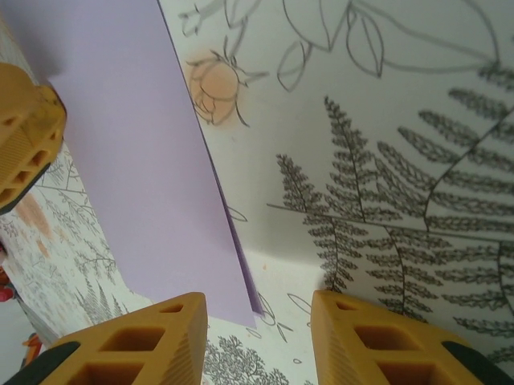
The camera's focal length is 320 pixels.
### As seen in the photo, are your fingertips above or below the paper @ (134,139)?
below

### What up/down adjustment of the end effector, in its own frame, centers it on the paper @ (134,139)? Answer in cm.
3.8 cm up

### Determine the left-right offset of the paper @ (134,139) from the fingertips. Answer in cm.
4.6 cm left

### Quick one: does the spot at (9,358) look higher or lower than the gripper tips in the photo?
lower

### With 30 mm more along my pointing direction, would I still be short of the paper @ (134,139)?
yes

